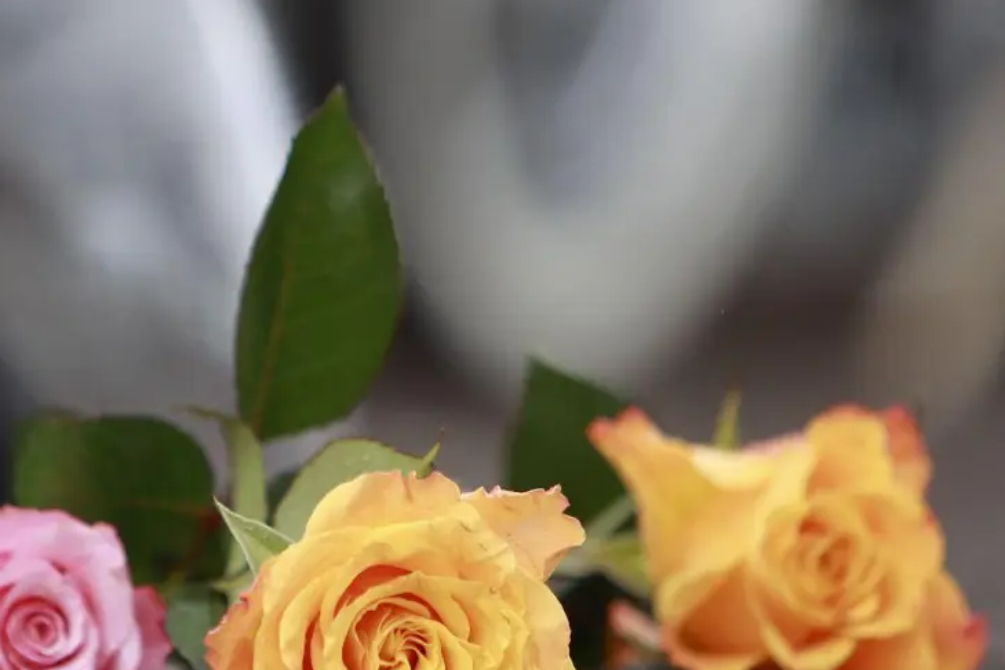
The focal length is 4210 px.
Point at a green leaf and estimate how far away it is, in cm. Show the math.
Position in the image: (317, 286)
Edge pixels: (290, 432), (343, 91)
Size in pixels = √((343 - 290)² + (432 - 91)²) = 345 px
Physical size ≈ 4.7 cm
Depth = focal length × physical size / size in pixels = 4210 × 4.7 / 345 = 57.4 cm
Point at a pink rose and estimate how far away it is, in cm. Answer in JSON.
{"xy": [28, 629], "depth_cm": 56.6}
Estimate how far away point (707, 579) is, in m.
0.595
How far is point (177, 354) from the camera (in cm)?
74.6
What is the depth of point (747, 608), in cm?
59.9
